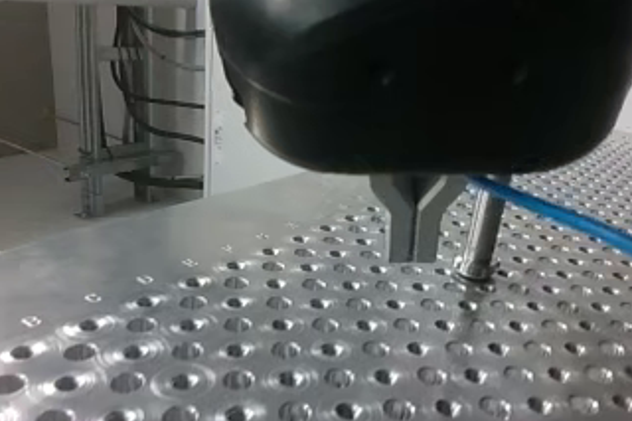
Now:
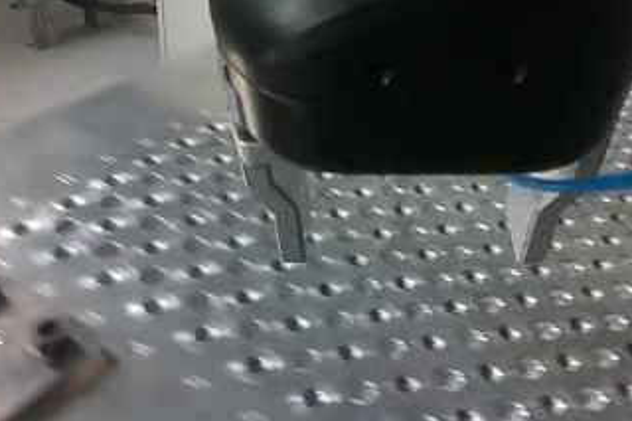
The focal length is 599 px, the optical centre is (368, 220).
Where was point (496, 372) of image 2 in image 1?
out of view
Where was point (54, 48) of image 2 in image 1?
[100, 217]
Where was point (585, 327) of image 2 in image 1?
out of view
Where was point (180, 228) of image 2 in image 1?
[169, 392]
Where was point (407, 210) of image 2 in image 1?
[486, 376]
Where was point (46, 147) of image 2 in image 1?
[19, 282]
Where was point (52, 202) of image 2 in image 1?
[1, 350]
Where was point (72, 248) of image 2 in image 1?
[7, 416]
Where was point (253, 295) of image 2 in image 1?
out of view
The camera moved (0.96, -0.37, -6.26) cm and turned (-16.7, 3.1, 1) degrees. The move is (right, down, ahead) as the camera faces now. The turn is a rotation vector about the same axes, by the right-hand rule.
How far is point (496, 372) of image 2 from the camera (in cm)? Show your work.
Match in image 1: out of view, so can't triangulate
Estimated depth ≈ 19.1 cm
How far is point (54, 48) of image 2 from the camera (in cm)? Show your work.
Match in image 1: (100, 217)
Lens distortion: small
Without the rotation = (100, 217) rotated by (16.7, -3.1, -1) degrees = (45, 40)
Parallax in x = 45 - 54 = -9 px, too small to triangulate
Estimated depth ≈ 181.2 cm
